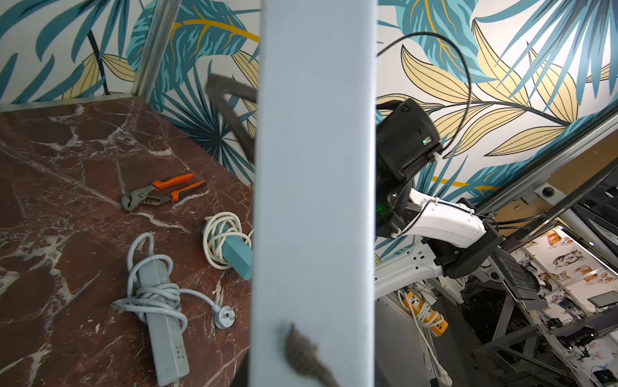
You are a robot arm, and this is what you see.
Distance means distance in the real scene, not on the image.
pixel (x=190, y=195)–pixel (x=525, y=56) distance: 87.2 cm
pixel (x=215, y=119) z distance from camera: 74.7 cm
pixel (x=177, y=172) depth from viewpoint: 61.9 cm
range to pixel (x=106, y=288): 37.1 cm
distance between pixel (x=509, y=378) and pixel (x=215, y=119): 407.5 cm
